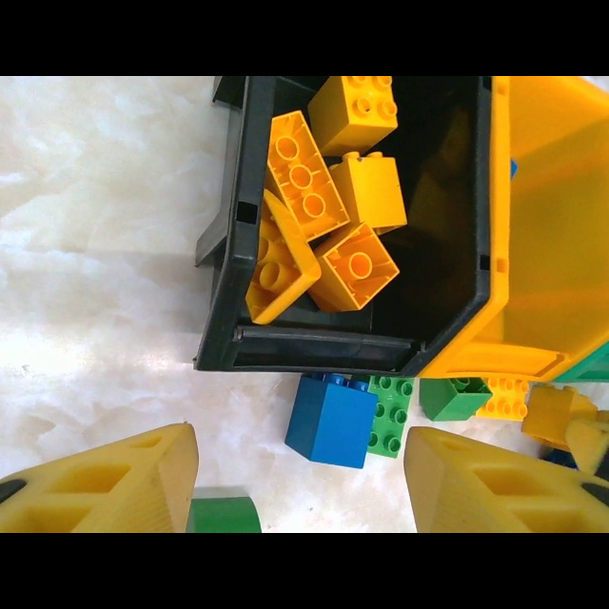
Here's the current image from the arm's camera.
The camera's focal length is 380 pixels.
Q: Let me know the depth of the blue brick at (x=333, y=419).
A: About 18.5cm from the camera.
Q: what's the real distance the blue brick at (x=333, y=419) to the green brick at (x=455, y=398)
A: Approximately 8.6cm.
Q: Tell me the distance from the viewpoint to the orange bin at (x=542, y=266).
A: It's about 26.0cm away.
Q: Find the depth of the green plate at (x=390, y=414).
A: Roughly 21.4cm from the viewpoint.
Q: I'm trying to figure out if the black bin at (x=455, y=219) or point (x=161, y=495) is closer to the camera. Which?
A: I'd say point (x=161, y=495).
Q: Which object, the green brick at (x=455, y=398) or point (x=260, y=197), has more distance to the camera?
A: The more distant is the green brick at (x=455, y=398).
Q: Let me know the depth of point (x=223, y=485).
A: The depth is 19.1cm.
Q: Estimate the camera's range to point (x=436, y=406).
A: Approximately 23.5cm.
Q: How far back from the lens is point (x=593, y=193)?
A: I'd estimate 23.5cm.
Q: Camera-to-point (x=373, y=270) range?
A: About 19.0cm.
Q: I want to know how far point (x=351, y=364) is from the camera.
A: I'd say 19.1cm.
